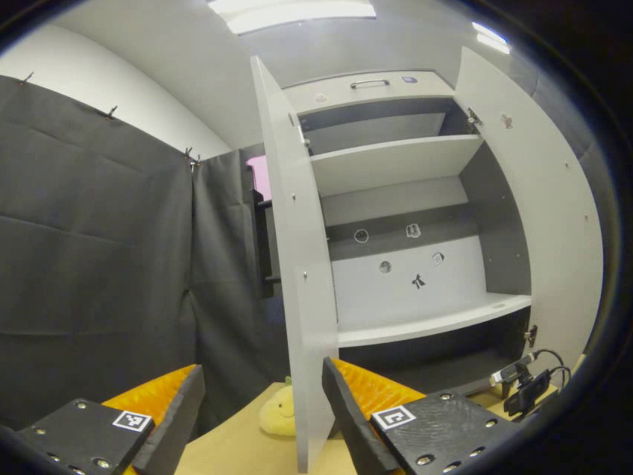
Query: What's the camera depth reading for the yellow soft toy at pixel [277, 420]? (Unit: cm)
Result: around 53.9 centimeters
Query: is the surface at [177, 280] nearer to camera compared to the surface at [63, 254]
Reply YES or NO.
Result: NO
Query: Depth estimate for the surface at [249, 315], please. (Unit: cm)
Result: around 78.3 centimeters
Query: Check if the surface at [376, 107] is closer to camera than the surface at [109, 127]. Reply YES or NO.
Result: YES
Query: how far away is the surface at [83, 134] from the camera in this shot
(Unit: cm)
Result: around 55.5 centimeters
Query: So is the surface at [115, 172] further from the camera than 30 centimeters, would you say? Reply YES or NO.
Result: YES
